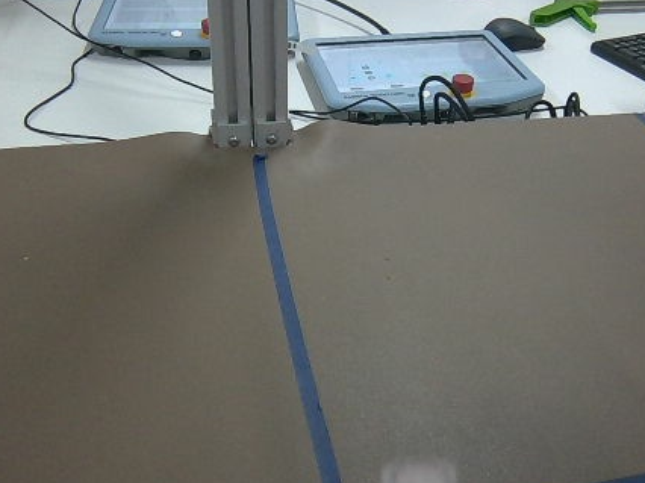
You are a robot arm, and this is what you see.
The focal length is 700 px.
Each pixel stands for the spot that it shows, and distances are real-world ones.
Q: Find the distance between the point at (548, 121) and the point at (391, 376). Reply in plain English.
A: The estimated distance from the point at (391, 376) to the point at (548, 121) is 38.0cm.
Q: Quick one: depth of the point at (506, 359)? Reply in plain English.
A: The distance from the camera to the point at (506, 359) is 43.6cm.
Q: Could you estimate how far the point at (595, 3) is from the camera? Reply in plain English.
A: Judging by eye, the point at (595, 3) is 124.7cm from the camera.
